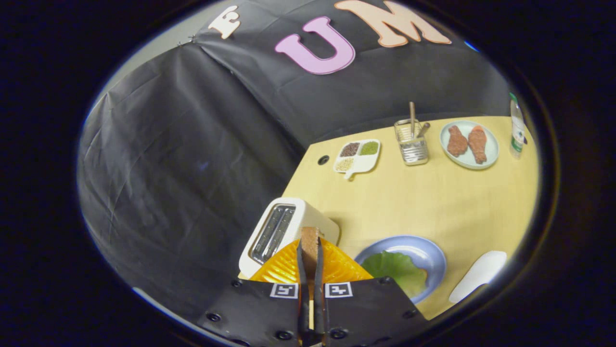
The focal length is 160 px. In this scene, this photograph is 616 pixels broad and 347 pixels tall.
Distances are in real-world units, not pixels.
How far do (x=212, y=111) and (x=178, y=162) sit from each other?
0.320 metres

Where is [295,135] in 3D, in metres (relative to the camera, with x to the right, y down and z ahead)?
(-0.097, -0.290, 0.867)

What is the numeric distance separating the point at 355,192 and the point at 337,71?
0.542m

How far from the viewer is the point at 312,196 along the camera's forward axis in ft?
1.762

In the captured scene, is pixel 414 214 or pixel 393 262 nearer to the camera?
pixel 393 262

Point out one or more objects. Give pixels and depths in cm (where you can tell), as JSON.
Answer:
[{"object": "bread slice", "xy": [310, 241], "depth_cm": 12.6}, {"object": "bottle", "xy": [517, 126]}, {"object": "blue plate", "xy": [423, 253], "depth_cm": 21.2}, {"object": "toaster", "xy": [283, 231], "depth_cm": 26.6}, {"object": "table", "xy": [433, 202], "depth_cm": 28.1}, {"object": "white tray", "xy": [479, 275]}]

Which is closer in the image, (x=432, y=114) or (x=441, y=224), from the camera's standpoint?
(x=441, y=224)

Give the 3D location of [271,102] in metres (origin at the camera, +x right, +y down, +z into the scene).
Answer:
(-0.215, -0.468, 0.725)

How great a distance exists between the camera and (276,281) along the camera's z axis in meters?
0.075

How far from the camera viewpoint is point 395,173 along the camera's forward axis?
1.313 feet

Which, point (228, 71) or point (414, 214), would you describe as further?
point (228, 71)

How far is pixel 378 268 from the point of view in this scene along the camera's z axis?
239 millimetres

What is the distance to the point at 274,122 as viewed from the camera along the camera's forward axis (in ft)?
2.652

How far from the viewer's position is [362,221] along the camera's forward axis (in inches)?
14.36

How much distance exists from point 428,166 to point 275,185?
67.6 cm

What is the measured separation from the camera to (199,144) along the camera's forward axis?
560 millimetres

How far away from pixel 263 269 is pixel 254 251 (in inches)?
8.50

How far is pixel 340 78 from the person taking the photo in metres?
0.518
